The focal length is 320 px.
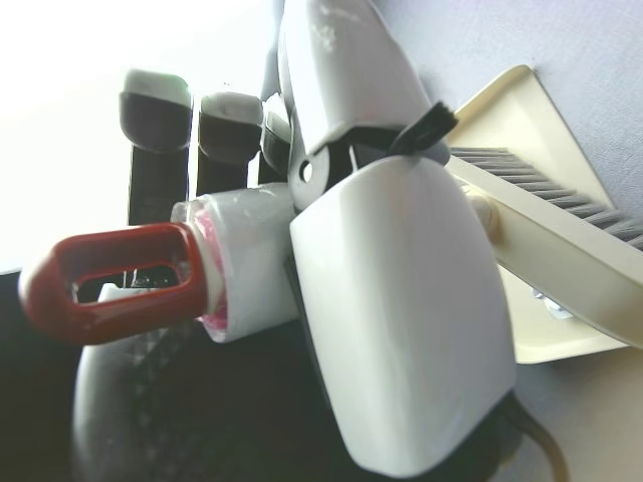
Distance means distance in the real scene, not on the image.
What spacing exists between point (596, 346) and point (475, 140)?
0.159m

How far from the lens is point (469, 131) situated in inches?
9.21

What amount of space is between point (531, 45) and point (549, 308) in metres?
0.169

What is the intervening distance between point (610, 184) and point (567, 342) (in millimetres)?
107

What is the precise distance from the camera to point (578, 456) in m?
0.228

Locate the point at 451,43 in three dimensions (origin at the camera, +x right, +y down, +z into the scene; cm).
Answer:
(9.6, -16.1, 23.2)

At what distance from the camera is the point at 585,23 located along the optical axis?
0.525 feet

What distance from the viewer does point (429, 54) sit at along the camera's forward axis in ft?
0.823

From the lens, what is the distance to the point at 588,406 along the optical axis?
8.36 inches

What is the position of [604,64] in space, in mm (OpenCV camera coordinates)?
(148, -102, 156)

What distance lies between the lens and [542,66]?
0.183 metres

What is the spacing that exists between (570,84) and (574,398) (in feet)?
0.688

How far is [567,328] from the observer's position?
20.7cm

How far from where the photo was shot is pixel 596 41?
158 mm

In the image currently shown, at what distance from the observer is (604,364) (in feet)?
0.644

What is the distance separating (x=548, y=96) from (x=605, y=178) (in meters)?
0.059

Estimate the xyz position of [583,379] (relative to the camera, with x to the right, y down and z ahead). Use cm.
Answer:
(18.0, 8.3, 21.1)
